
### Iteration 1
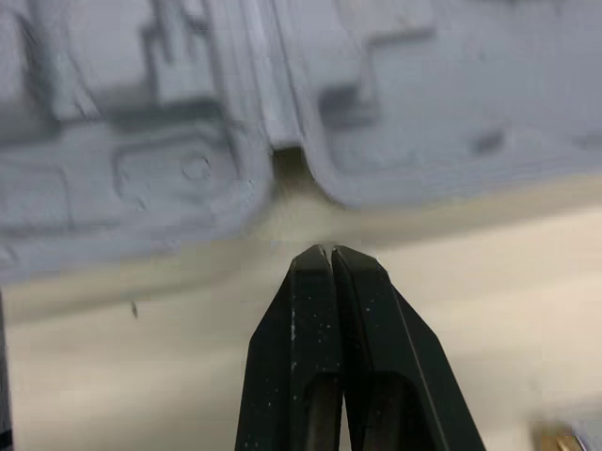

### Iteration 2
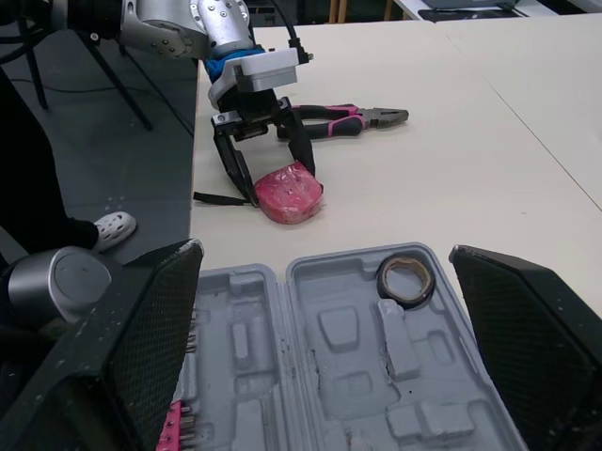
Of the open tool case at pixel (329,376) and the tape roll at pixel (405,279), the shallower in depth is the open tool case.
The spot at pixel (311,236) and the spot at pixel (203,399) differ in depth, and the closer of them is the spot at pixel (203,399).
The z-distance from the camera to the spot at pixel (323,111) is 42.5 cm.
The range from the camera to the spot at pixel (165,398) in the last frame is 7.4 cm.

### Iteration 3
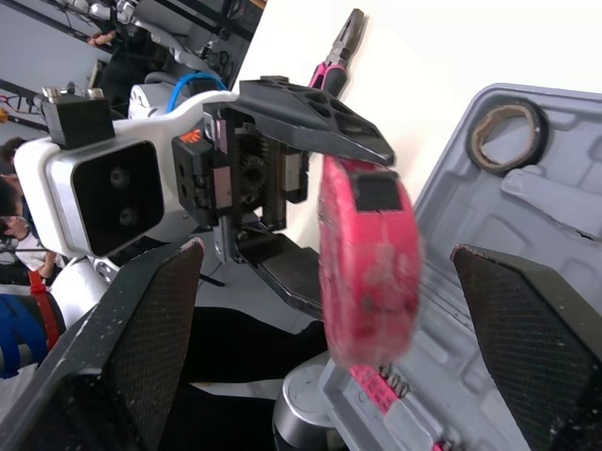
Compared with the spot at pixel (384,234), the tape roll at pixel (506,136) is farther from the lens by 12.6 cm.

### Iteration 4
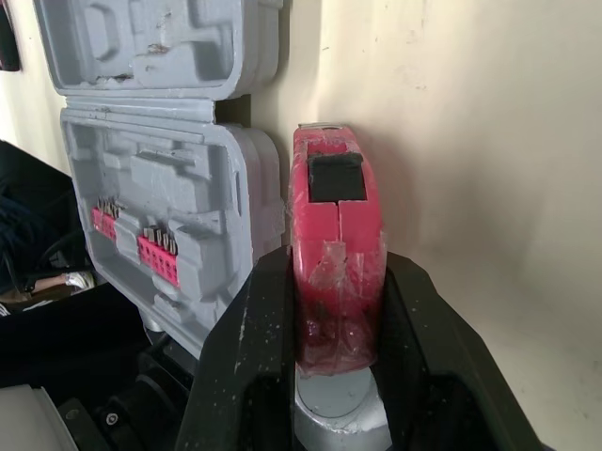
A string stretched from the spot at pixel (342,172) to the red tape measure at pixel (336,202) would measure 0.8 cm.

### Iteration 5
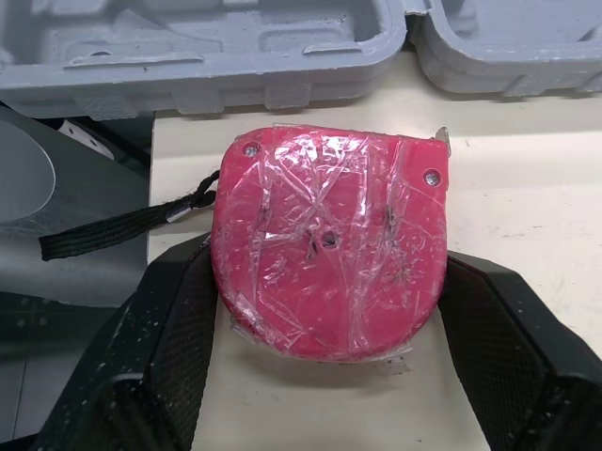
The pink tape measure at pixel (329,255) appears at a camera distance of 8.3 cm.
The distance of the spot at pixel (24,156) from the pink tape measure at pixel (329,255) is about 18.5 cm.

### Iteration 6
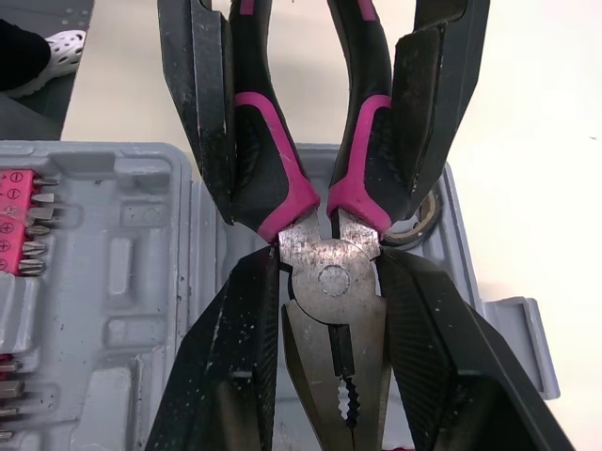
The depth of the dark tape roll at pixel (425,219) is 18.1 cm.
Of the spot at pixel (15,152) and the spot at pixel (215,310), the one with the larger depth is the spot at pixel (15,152).
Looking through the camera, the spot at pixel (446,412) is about 6.0 cm away.
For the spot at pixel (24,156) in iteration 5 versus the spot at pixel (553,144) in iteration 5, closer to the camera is the spot at pixel (553,144) in iteration 5.
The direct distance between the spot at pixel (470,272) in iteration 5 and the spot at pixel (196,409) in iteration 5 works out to 6.7 cm.
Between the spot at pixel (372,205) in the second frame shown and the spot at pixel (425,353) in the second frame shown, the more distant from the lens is the spot at pixel (372,205) in the second frame shown.
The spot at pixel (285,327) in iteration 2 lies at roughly 25.4 cm from the camera.
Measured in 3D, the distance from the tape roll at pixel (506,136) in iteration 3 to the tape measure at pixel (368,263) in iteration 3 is 17.6 cm.
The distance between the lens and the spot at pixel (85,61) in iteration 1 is 8.9 cm.
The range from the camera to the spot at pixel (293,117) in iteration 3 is 12.1 cm.
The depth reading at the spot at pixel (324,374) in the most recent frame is 8.1 cm.
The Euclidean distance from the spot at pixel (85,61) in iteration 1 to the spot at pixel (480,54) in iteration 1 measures 10.7 cm.
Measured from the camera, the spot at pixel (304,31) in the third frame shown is 45.6 cm away.
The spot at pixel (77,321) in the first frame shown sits 9.6 cm from the camera.
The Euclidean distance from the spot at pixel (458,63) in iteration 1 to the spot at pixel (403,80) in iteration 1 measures 1.8 cm.
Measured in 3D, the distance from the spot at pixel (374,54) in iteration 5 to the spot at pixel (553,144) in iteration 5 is 6.8 cm.
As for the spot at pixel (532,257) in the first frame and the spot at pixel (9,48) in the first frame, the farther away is the spot at pixel (532,257) in the first frame.
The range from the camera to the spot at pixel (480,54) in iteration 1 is 10.5 cm.
